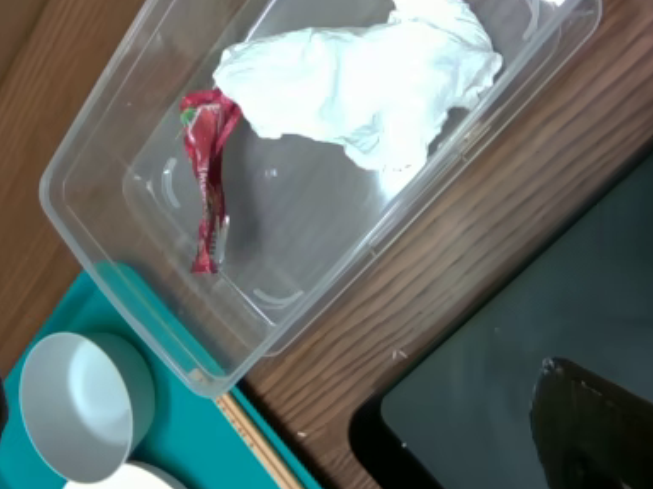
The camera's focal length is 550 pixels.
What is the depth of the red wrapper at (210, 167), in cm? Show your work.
True size: about 13.1 cm
Edges: (210, 90), (210, 272)
Apparent size = 272 - 90 = 182 px
Distance from the camera = focal length * true size / apparent size = 550 * 13.1 / 182 = 39.6 cm
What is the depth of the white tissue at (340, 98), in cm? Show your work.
True size: about 15.6 cm
Edges: (261, 135), (483, 32)
Apparent size = sqrt((483 - 261)^2 + (135 - 32)^2) = 245 px
Distance from the camera = focal length * true size / apparent size = 550 * 15.6 / 245 = 35.0 cm
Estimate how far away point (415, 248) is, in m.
0.363
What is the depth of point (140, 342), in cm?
46.8
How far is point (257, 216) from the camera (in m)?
0.411
